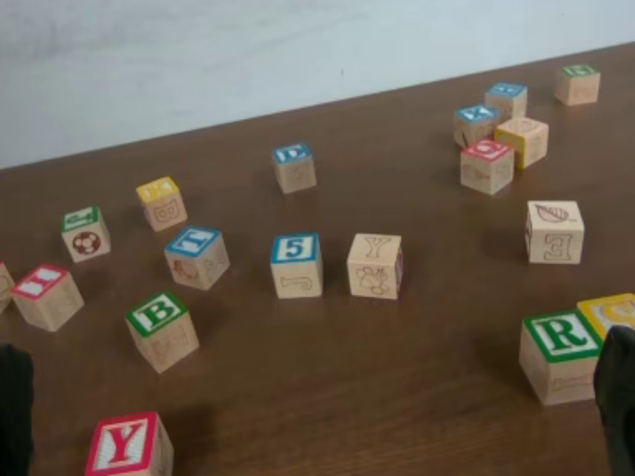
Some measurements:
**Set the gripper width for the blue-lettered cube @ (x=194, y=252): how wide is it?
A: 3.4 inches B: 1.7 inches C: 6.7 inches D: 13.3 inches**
B

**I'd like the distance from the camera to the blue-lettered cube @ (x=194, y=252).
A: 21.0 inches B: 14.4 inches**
B

